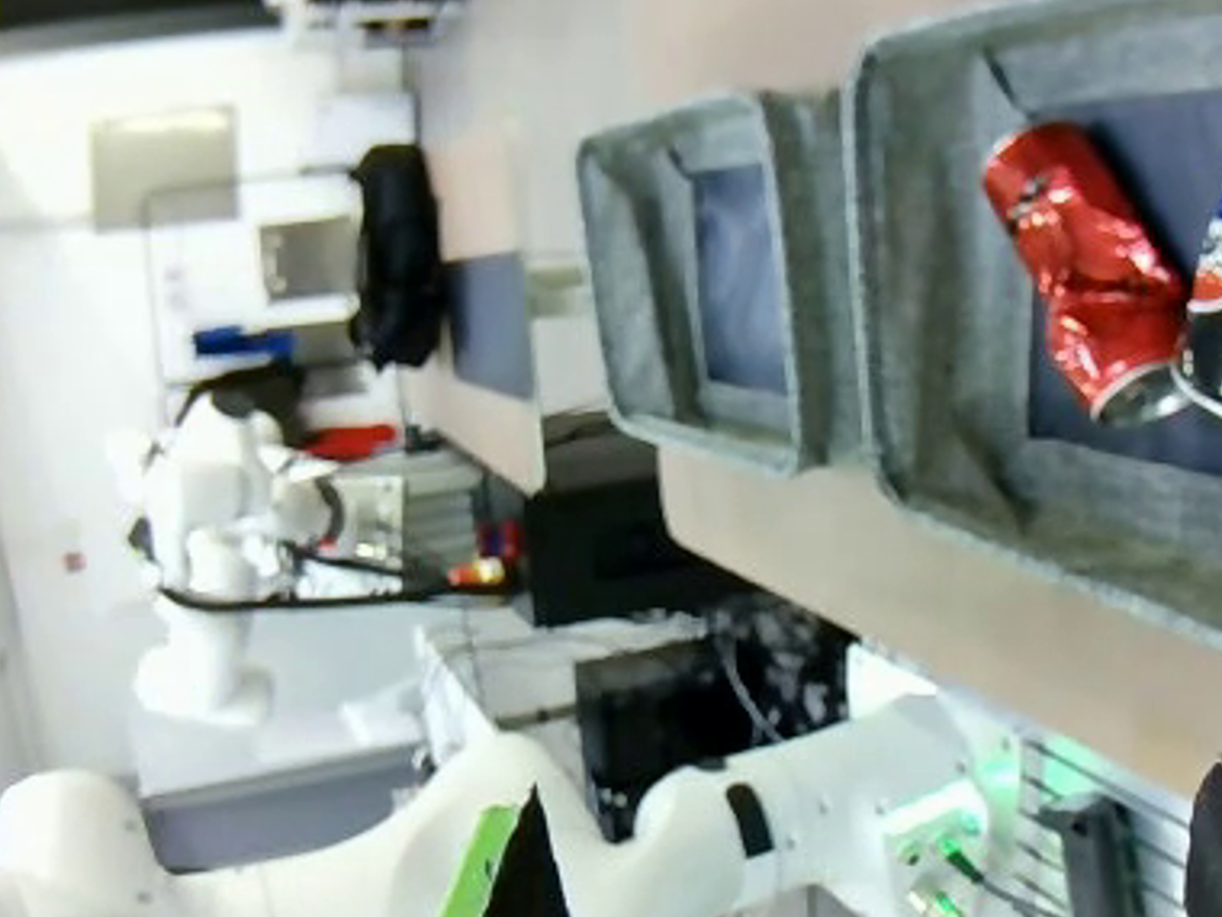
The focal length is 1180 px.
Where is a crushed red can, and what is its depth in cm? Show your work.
Pixel: (1114, 294)
Opposite edges: (1039, 294), (1156, 248)
Size in the image = √((1156 − 1039)² + (294 − 248)²) = 126 px
Actual size ≈ 5.2 cm
Distance = focal length × actual size / size in the image = 1180 × 5.2 / 126 = 48.7 cm
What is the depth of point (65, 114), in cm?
492.6
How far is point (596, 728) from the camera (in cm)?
283.3
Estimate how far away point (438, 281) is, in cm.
219.6
